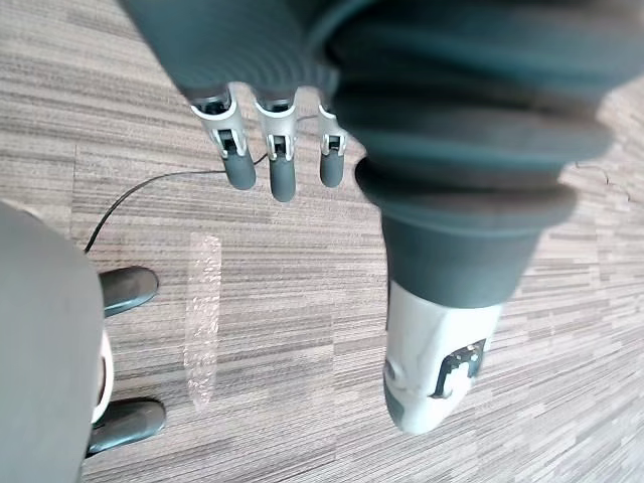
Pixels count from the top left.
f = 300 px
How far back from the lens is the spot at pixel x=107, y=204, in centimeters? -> 51.9
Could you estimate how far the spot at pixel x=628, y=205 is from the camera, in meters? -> 1.666
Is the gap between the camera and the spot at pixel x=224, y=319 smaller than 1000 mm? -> Yes
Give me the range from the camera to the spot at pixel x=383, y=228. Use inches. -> 3.0
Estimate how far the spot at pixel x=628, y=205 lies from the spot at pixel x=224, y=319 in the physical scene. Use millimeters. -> 2154
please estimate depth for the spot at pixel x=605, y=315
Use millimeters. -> 1432
